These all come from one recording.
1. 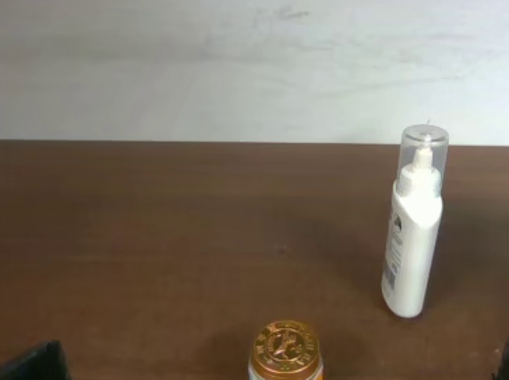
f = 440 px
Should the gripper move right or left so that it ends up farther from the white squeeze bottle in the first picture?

left

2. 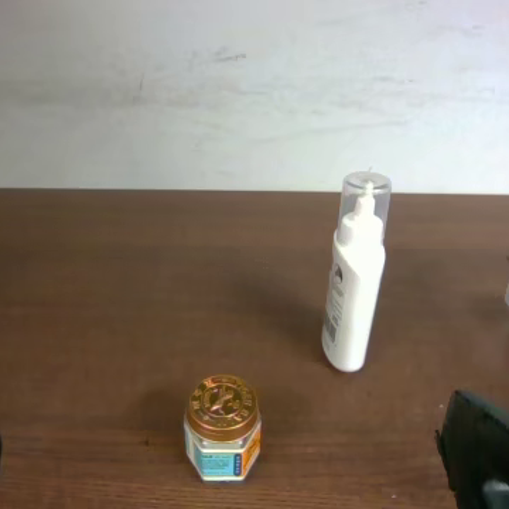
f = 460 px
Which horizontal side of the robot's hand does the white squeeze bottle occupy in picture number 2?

right

